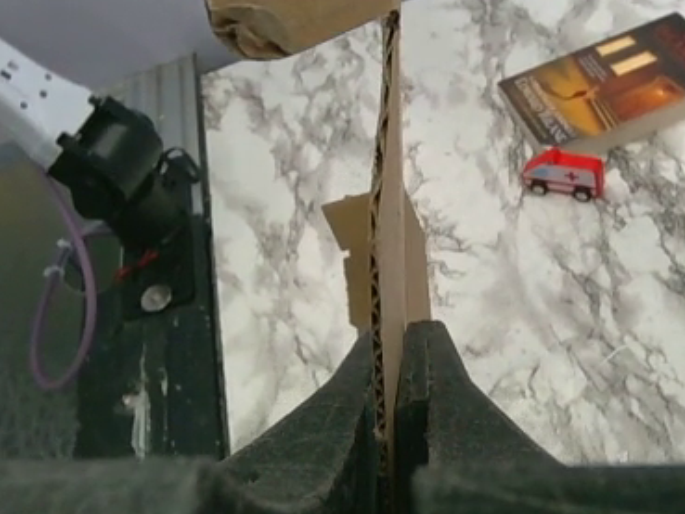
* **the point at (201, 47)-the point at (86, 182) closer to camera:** the point at (86, 182)
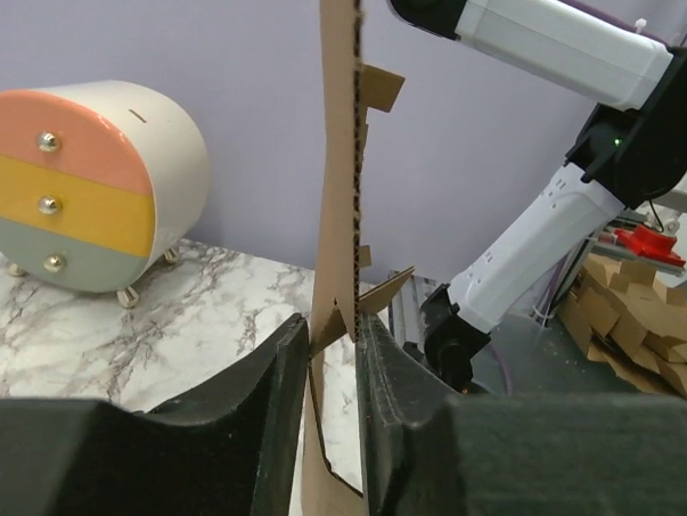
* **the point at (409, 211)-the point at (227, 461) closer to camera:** the point at (227, 461)
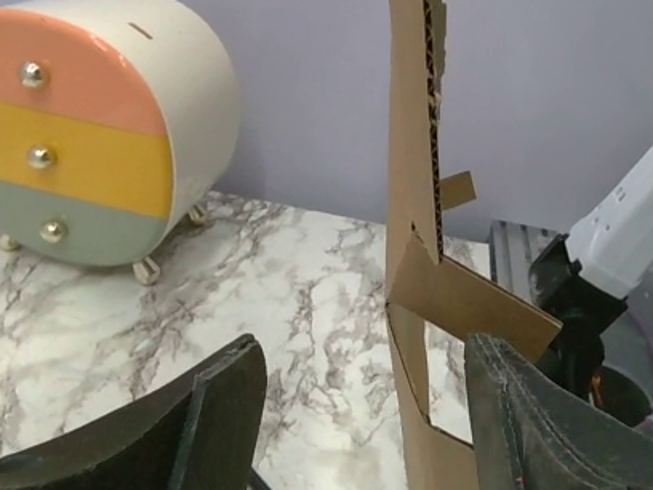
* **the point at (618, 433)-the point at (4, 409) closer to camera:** the point at (618, 433)
